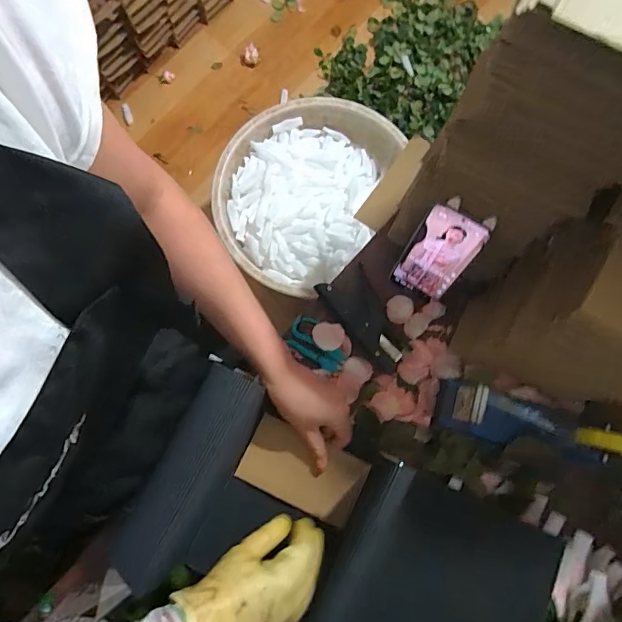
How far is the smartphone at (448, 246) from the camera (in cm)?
55.0
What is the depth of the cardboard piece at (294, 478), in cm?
51.8
